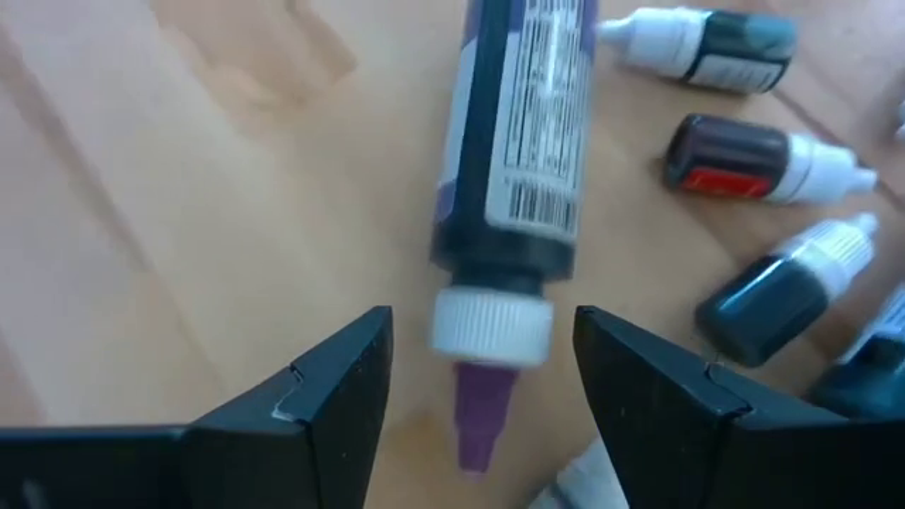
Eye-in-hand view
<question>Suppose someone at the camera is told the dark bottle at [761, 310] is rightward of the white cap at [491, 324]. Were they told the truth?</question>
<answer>yes</answer>
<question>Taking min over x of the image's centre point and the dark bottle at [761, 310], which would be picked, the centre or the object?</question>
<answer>the centre</answer>
